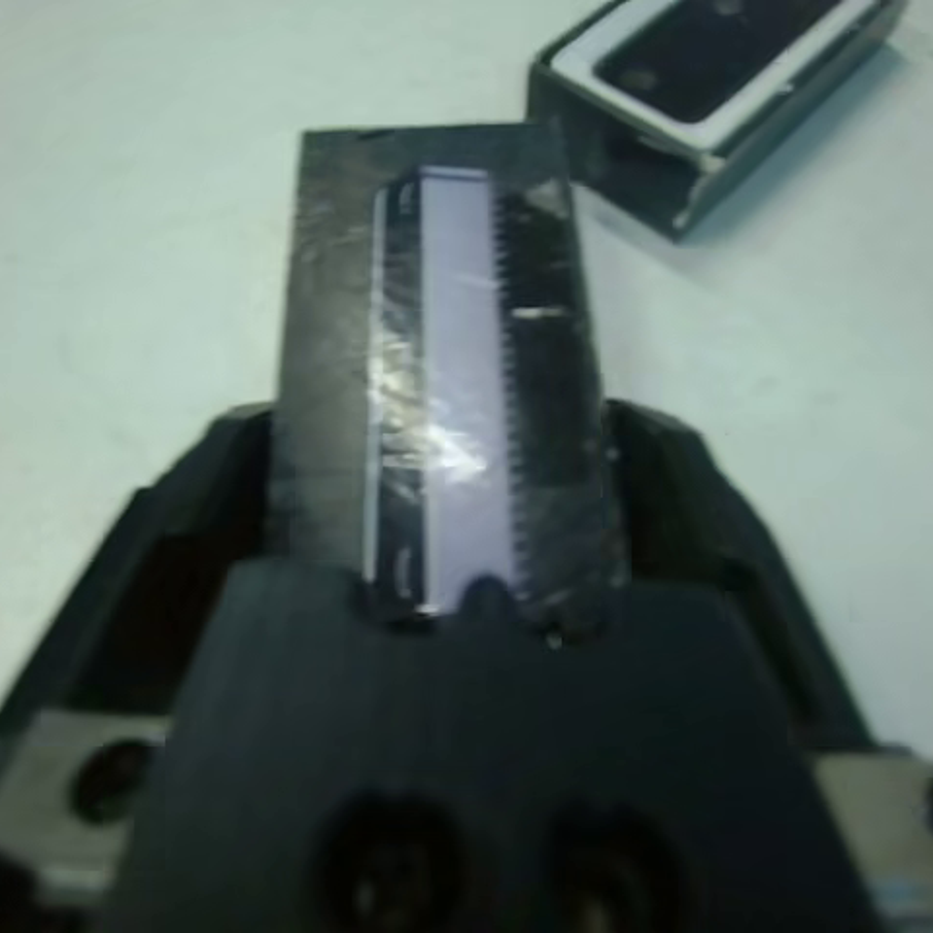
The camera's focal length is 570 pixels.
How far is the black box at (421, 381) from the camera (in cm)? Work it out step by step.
Actual size: about 5.1 cm
Edge pixels: (281, 386), (598, 376)
Apparent size = sqrt((598 - 281)^2 + (386 - 376)^2) = 317 px
Distance = focal length * actual size / apparent size = 570 * 5.1 / 317 = 9.2 cm
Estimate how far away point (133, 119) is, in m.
0.157
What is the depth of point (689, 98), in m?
0.122
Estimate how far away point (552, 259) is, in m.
0.100
